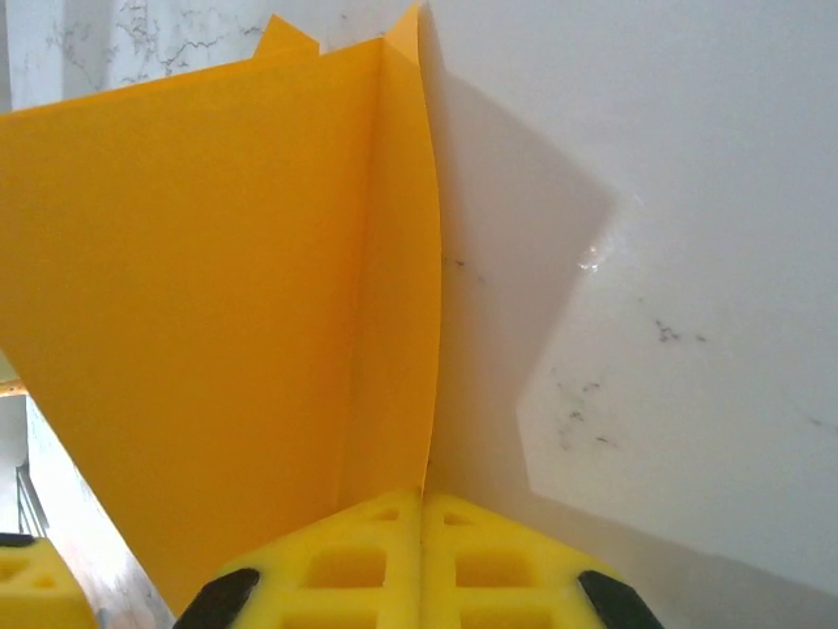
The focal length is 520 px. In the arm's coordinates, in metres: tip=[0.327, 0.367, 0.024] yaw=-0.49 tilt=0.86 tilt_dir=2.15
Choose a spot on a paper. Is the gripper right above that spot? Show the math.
Paper: pixel (228, 223)
Where the gripper would land: (456, 503)
Error right in the image ≈ -0.027 m
Error up in the image ≈ 0.053 m
Image right, in the arm's axes = (cos(yaw), sin(yaw)) = (cos(-0.49), sin(-0.49)) = (0.882, -0.471)
Image up, in the arm's axes = (-sin(yaw), cos(yaw)) = (0.471, 0.882)
Move = error right × image right + error up × image up = -0.027 × (0.882, -0.471) + 0.053 × (0.471, 0.882) = (0.001, 0.059) m
New position = tip + move = (0.327, 0.367) + (0.001, 0.059) = (0.328, 0.426) m
Distance to move = √(0.001² + 0.059²) = 0.059 m
Lined up (within 0.02 m)? 0.059 ≥ 0.02, so no
